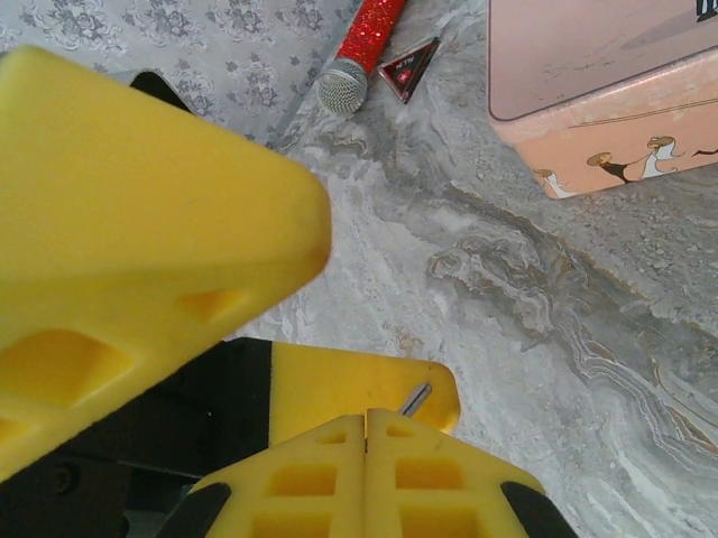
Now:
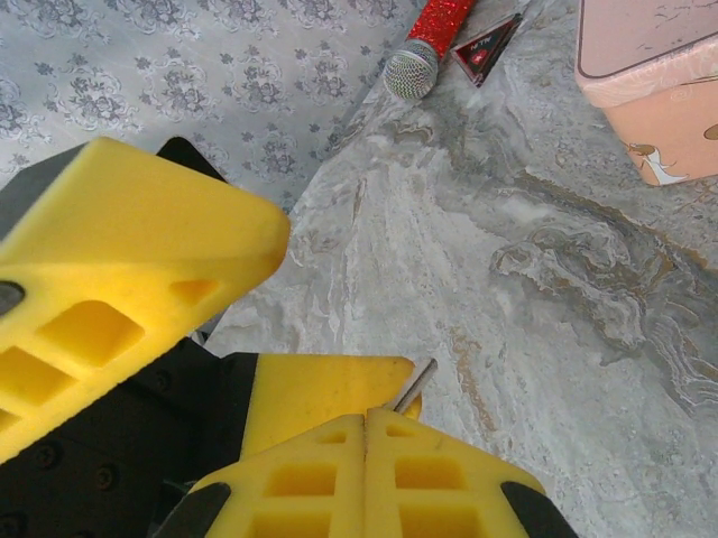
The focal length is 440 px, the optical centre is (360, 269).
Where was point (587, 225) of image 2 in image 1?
[504, 233]
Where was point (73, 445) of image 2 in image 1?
moved
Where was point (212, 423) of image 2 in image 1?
moved
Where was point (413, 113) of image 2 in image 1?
[346, 126]
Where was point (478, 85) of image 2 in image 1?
[405, 102]
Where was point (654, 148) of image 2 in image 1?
[551, 172]
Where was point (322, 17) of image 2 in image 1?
[251, 30]
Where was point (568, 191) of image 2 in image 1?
[487, 202]
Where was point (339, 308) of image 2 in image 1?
[291, 315]
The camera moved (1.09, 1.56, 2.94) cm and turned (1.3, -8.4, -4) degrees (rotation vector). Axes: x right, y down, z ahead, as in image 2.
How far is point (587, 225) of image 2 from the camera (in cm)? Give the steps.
Match in image 1: (504, 233)
Lens distortion: small
Corrected for the turn = (504, 233) rotated by (-1.3, 8.4, 4) degrees = (581, 254)
Shift in y = 254 − 225 = 29 px
Pixels from centre = 254 − 269 = -15 px
Depth = (focal length × move down − pixels from centre × move ahead) ÷ shift = (440 × 1.56 − (-15) × 2.94) ÷ 29 = (686.4 − (-44.1)) ÷ 29 = 730.5 ÷ 29 = 25.2 cm
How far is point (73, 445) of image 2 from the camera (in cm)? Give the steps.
Match in image 1: it moved, so can't triangulate
Depth by eye ≈ 10.6 cm
